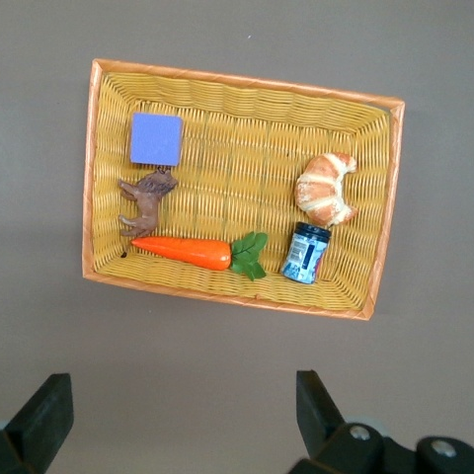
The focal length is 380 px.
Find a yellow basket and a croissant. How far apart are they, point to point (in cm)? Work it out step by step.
Yellow basket: pixel (253, 132), depth ≈ 53.6 cm
Croissant: pixel (319, 185), depth ≈ 49.9 cm
Difference in the image plane ≈ 11.4 cm
Depth difference = 53.6 - 49.9 = 3.7 cm
Total distance = sqrt(difference in the image plane^2 + depth difference^2) = sqrt(11.4^2 + 3.7^2) = 12.0 cm
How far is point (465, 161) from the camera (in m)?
0.536
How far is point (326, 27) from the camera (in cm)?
52.0
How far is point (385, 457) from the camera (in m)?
0.097
